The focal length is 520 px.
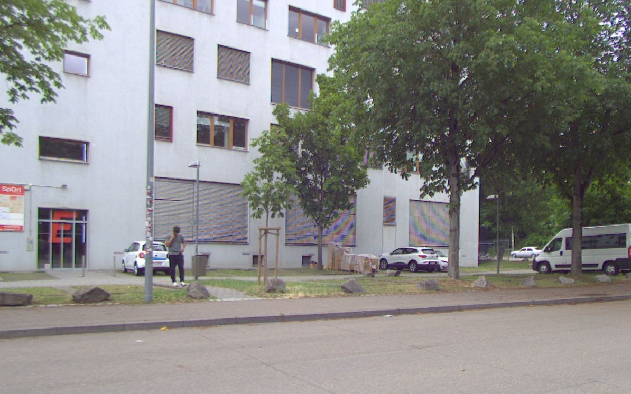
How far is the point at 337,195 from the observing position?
2901 cm

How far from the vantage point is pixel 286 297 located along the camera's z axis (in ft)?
40.5

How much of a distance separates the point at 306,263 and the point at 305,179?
20.5 feet

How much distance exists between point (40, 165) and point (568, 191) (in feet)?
83.1

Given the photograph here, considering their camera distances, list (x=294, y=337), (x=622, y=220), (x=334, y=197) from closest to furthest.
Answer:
(x=294, y=337)
(x=622, y=220)
(x=334, y=197)

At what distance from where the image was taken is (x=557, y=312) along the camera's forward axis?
1179cm

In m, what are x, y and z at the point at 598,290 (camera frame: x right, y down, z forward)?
(9.08, 2.90, 16.76)

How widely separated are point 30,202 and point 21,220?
3.08ft

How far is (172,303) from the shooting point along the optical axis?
10.5 meters

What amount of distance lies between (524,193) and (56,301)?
44.2 m

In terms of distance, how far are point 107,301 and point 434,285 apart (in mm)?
9907

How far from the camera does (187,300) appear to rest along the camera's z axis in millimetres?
11042

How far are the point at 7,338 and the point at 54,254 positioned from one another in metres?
25.2

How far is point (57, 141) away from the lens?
28.6 metres

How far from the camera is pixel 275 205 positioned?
14525mm

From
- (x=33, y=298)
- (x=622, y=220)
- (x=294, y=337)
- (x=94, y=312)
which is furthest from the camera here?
(x=622, y=220)

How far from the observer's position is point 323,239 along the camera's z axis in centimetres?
3477

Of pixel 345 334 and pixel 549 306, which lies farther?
pixel 549 306

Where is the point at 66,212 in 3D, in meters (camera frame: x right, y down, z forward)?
(-12.49, 0.73, 25.83)

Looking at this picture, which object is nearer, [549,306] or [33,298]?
[33,298]

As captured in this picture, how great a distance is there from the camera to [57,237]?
2559 cm

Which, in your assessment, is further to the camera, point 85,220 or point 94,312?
point 85,220

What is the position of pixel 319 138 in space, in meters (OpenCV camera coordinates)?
(0.18, -2.92, 27.73)
